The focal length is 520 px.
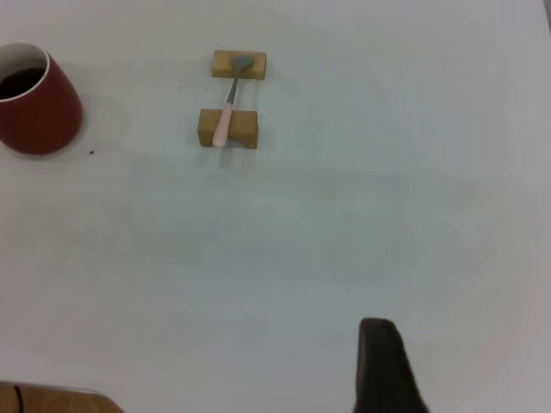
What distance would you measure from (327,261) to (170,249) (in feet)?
0.500

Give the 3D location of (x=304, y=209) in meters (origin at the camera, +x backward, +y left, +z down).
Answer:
(-0.529, -0.034, -0.002)

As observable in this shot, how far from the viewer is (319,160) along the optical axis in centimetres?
55.7

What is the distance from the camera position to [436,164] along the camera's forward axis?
0.554m

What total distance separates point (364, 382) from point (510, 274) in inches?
17.71

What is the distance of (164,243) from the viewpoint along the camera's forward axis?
0.510 m

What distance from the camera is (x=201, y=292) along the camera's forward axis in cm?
48.6

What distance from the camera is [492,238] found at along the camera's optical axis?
0.513 metres

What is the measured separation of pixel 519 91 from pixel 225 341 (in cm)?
43.1

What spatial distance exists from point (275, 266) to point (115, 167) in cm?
20.2

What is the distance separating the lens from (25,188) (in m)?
0.541

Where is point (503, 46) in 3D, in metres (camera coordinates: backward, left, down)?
(-0.635, -0.279, -0.197)

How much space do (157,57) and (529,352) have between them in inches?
19.74

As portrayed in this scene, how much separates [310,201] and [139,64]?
27.0 centimetres

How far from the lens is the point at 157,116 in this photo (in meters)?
0.585

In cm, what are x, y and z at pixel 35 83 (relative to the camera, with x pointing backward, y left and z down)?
(-54.0, 24.0, -13.0)

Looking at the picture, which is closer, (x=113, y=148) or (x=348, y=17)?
(x=113, y=148)

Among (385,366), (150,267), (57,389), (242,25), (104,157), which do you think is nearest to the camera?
(385,366)

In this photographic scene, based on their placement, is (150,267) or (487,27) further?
(487,27)

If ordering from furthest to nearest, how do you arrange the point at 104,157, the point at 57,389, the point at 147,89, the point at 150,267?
the point at 147,89, the point at 104,157, the point at 150,267, the point at 57,389

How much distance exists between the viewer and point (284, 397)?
0.443 m

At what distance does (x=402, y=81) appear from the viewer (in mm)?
609

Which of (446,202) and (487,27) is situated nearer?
(446,202)
